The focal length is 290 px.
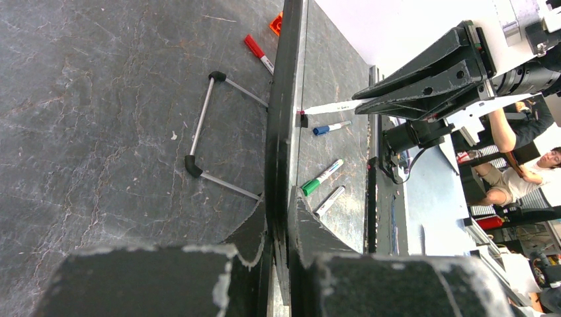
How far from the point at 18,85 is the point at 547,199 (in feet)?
10.84

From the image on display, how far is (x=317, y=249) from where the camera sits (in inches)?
2.98

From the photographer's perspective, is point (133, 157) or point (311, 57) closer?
point (133, 157)

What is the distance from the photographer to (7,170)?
203mm

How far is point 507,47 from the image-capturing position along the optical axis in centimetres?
23.8

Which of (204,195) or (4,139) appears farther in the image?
(204,195)

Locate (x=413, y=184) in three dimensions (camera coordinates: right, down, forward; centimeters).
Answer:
(33.5, 6.4, 74.6)

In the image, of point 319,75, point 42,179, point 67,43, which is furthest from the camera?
point 319,75

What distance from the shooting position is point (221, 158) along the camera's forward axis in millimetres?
340

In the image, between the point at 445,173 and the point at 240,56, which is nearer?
the point at 240,56

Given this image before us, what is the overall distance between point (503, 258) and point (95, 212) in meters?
1.33

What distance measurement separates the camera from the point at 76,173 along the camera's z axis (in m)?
0.23

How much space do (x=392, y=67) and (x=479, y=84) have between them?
661 millimetres

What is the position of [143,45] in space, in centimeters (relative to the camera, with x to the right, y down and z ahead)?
(-16.0, -12.9, 31.9)

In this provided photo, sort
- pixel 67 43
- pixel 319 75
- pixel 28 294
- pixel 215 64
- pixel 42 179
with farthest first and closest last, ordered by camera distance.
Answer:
pixel 319 75, pixel 215 64, pixel 67 43, pixel 42 179, pixel 28 294

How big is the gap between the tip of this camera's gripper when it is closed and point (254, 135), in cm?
25.3

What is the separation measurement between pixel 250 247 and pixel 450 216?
0.96 m

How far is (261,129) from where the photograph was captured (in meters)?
0.41

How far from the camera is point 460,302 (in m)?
0.03

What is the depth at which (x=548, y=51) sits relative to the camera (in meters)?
0.26

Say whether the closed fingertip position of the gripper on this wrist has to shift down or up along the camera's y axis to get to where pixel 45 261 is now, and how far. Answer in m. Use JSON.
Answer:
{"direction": "down", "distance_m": 0.054}

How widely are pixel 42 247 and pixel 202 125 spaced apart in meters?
0.19

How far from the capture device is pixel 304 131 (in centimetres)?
48.4

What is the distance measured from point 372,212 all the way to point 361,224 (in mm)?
56

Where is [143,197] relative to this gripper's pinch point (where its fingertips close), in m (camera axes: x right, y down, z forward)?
(-0.128, 0.016, 0.112)

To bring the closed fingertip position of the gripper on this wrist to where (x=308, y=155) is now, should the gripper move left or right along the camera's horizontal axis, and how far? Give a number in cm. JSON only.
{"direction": "right", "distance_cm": 4.0}

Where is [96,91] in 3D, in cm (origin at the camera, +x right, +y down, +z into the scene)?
(-17.6, -6.4, 26.6)
